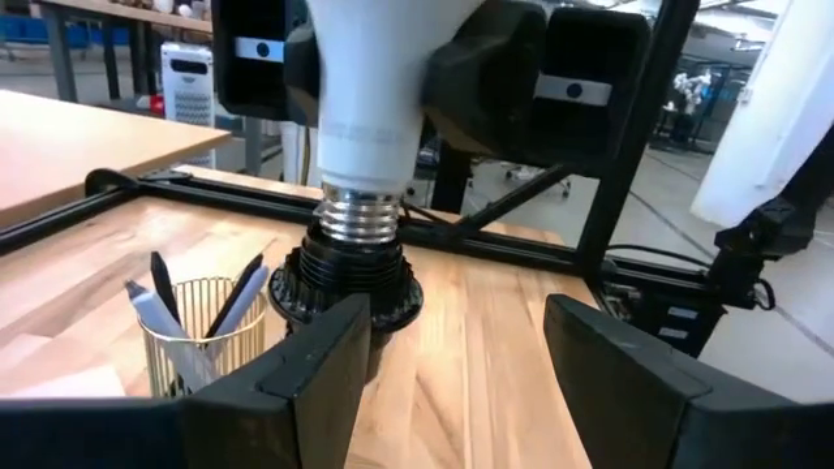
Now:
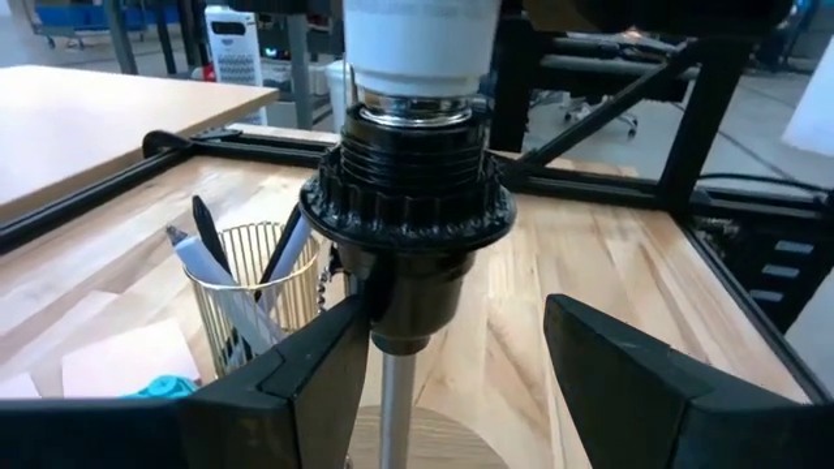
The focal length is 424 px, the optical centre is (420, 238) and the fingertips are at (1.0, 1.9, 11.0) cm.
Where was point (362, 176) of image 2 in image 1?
[314, 278]
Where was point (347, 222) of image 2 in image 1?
[296, 307]
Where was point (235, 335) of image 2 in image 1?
[180, 382]
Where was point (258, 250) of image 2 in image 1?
[208, 304]
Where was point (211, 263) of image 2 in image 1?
[166, 317]
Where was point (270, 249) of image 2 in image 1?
[219, 303]
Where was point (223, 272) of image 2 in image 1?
[175, 326]
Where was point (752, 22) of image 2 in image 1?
[595, 158]
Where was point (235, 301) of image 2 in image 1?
[184, 352]
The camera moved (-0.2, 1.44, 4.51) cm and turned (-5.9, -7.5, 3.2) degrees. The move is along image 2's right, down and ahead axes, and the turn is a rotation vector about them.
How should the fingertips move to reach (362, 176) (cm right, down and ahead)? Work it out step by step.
Match in image 1: (314, 278)
Lens distortion: small
With the camera's turn undone = (314, 278) rotated by (5.9, 7.5, -3.2) degrees = (373, 238)
Parallax in y = 238 - 176 = 62 px
Pixels from centre = 238 - 238 = 0 px
Depth = (focal length * move down - pixels from centre * move ahead) / parallax = (424 * 1.44 - 0 * 4.51) / 62 = (610.56 - 0) / 62 = 610.56 / 62 = 9.8 cm
Right of the camera = (x - centre x) * depth / focal length = (362 - 420) * 9.8 / 424 = -1.3 cm
Down from the camera = (y - centre y) * depth / focal length = (176 - 238) * 9.8 / 424 = -1.4 cm
From the fingertips = (right, down, depth) - fingertips = (-1.3, -1.4, 9.8) - (1.0, 1.9, 11.0) = (-2.3, -3.3, -1.2) cm
Between the fingers? no
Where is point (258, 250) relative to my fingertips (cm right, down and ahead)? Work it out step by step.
Match in image 1: (208, 304)
Lens distortion: small
With the camera's turn undone = (208, 304) rotated by (5.9, 7.5, -3.2) degrees = (278, 267)
Parallax in x = 278 - 258 = 20 px
Pixels from centre = 278 - 420 = -142 px
Depth = (focal length * move right - pixels from centre * move ahead) / parallax = (424 * (-0.2) - (-142) * 4.51) / 20 = (-84.8 - (-640.42)) / 20 = 555.62 / 20 = 27.8 cm
Right of the camera = (x - centre x) * depth / focal length = (258 - 420) * 27.8 / 424 = -10.6 cm
Down from the camera = (y - centre y) * depth / focal length = (250 - 238) * 27.8 / 424 = 0.8 cm
From the fingertips = (right, down, depth) - fingertips = (-10.6, 0.8, 27.8) - (1.0, 1.9, 11.0) = (-11.6, -1.1, 16.8) cm
Between the fingers? no
